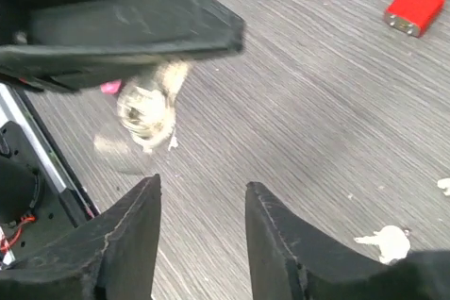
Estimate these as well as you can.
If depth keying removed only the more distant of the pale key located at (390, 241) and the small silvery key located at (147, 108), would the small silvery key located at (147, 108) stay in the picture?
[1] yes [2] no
[1] yes
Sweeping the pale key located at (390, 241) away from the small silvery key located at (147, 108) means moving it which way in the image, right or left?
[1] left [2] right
[2] right
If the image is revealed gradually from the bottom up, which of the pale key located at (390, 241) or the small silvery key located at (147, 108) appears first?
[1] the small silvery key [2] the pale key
[2] the pale key
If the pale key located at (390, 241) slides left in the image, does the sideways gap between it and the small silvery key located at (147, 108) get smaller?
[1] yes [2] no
[1] yes
